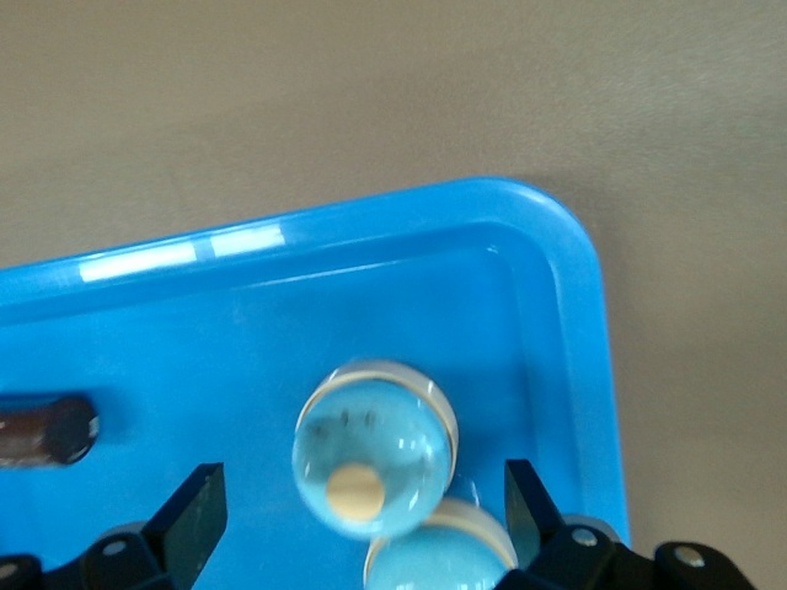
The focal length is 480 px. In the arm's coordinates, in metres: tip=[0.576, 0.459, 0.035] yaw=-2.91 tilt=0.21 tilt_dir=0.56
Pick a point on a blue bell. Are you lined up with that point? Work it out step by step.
Blue bell: pixel (375, 448)
Going straight down, the gripper lands at: (364, 470)
Offset right in the picture ≈ 0.004 m
Offset up in the picture ≈ 0.008 m
Picture right, in the arm's axes = (cos(yaw), sin(yaw)) = (cos(-2.91), sin(-2.91)) = (-0.973, -0.230)
Picture up, in the arm's axes = (-sin(yaw), cos(yaw)) = (0.230, -0.973)
Move = offset right × picture right + offset up × picture up = 0.004 × (-0.973, -0.230) + 0.008 × (0.230, -0.973) = (-0.002, -0.009) m
Target = tip + move = (0.576, 0.459) + (-0.002, -0.009) = (0.574, 0.450) m
Length of the move = √((-0.002)² + (-0.009)²) = 0.009 m
Lined up (within 0.02 m)? 0.009 < 0.02, so yes
